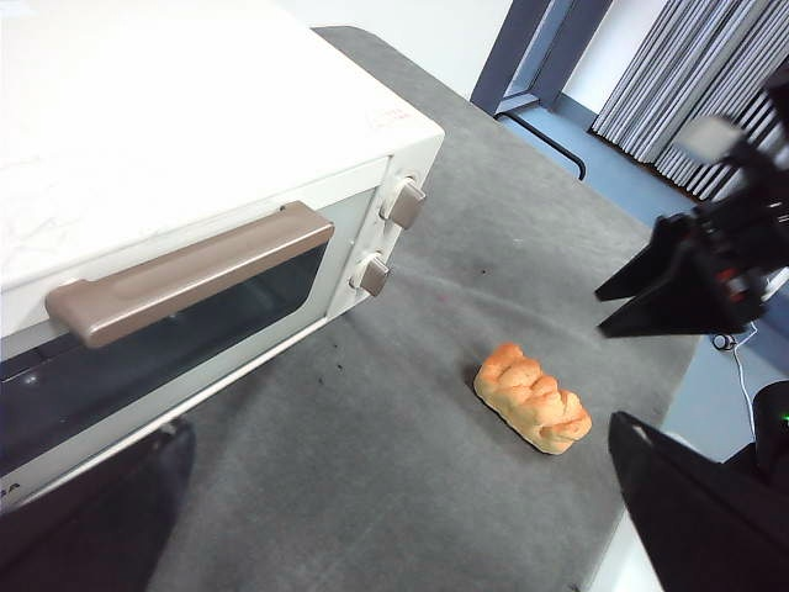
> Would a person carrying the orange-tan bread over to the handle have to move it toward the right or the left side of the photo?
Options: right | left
left
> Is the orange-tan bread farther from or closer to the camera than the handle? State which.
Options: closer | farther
farther
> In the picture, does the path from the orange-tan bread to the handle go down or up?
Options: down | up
up
